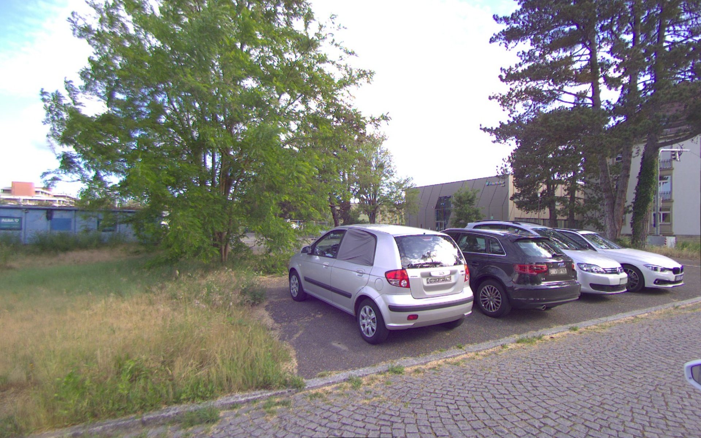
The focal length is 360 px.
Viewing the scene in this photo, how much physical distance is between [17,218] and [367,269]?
1572cm

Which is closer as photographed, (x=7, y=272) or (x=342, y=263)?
(x=342, y=263)

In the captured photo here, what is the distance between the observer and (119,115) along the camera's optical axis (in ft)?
32.0

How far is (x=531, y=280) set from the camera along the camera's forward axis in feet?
18.9

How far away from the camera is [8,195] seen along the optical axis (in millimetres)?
14948

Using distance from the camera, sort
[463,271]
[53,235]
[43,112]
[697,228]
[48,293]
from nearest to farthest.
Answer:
[463,271]
[48,293]
[43,112]
[53,235]
[697,228]

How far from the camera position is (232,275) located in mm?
7320

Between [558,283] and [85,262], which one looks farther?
[85,262]

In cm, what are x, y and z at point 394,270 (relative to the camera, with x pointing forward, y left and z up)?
(456, -53, -59)

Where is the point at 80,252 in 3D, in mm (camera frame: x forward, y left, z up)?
(10708, 8119, -891)

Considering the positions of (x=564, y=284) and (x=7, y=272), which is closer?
(x=564, y=284)

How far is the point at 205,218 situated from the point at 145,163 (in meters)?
1.42

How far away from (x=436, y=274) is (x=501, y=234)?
2.08 meters

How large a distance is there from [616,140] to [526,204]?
32.1 m

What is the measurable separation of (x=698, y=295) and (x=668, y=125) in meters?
16.2

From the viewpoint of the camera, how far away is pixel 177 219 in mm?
6432

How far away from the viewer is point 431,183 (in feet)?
247

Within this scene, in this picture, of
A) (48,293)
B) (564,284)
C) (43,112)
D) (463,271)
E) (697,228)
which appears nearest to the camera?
(463,271)

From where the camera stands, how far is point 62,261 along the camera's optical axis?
9.28m

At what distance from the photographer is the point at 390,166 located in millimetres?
48283

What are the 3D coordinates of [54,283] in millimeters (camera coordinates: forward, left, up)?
(7113, 5915, -1165)

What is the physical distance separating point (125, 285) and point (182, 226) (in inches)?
64.7

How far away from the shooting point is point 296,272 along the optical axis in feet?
21.7
